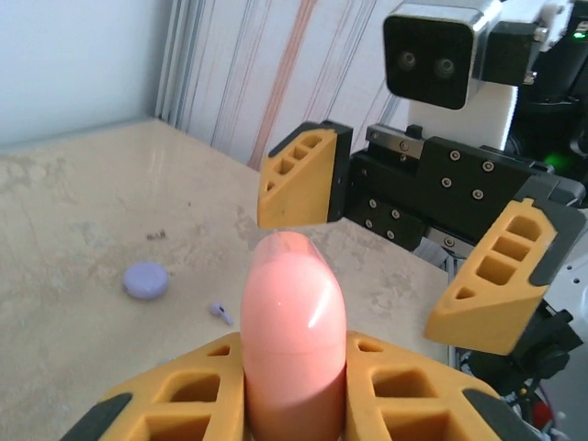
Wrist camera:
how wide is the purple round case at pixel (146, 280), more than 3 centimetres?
Yes
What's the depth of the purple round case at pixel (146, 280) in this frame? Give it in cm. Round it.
Estimated at 41 centimetres.
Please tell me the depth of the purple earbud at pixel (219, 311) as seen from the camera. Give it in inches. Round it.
Approximately 17 inches.
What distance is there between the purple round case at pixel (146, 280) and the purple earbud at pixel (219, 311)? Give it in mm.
Around 90 millimetres, point to point.
